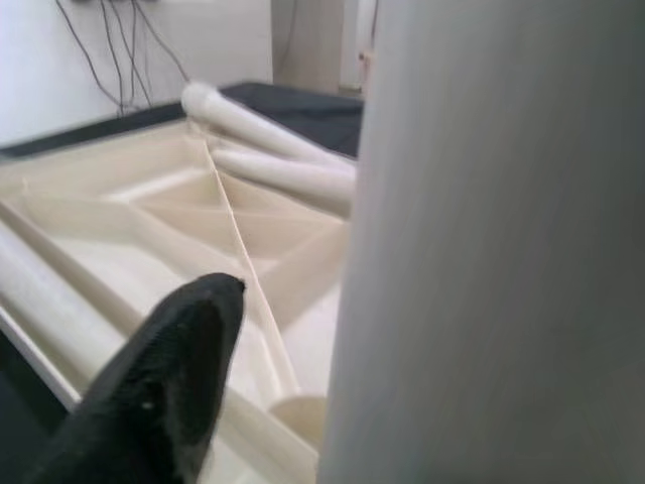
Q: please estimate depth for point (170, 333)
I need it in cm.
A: Around 7.2 centimetres.
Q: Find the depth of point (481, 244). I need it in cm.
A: Point (481, 244) sits about 5.0 centimetres away.
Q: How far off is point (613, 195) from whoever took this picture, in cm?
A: Point (613, 195) sits about 4.9 centimetres away.
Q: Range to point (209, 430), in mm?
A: 77 millimetres from the camera.
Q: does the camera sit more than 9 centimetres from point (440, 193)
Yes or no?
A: no
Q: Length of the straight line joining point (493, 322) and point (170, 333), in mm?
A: That's roughly 52 millimetres.
